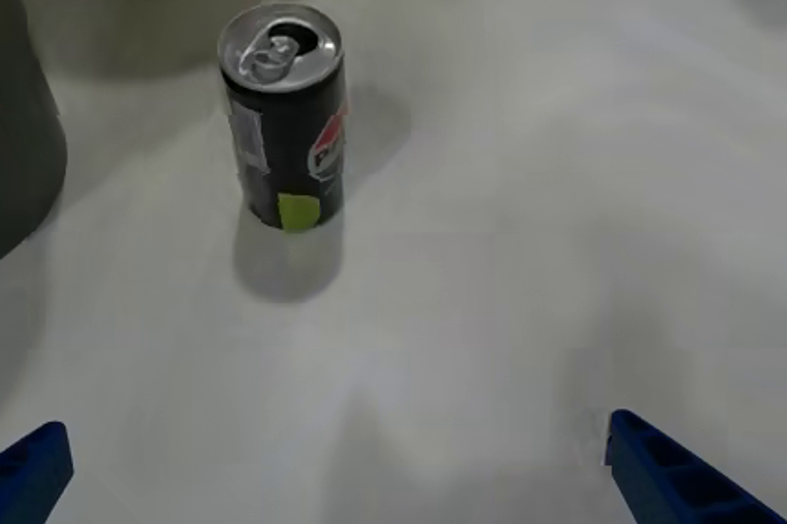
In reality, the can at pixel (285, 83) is 5.1cm wide.
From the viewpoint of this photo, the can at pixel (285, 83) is 28.6cm away.
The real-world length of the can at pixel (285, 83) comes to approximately 11.2cm.
